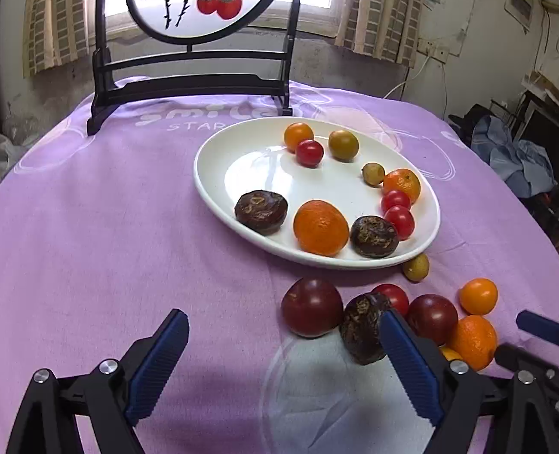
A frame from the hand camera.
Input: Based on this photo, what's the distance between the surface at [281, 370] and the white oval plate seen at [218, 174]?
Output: 193 mm
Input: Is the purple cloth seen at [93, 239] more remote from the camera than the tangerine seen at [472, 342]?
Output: yep
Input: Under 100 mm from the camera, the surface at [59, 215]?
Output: nope
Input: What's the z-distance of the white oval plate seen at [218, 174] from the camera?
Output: 261 mm
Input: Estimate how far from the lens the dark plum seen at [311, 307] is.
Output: 150 mm
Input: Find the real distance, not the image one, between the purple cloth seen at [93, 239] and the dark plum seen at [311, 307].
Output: 197 mm
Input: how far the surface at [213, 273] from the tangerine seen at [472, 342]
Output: 198 mm
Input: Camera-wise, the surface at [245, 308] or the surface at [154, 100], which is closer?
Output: the surface at [245, 308]
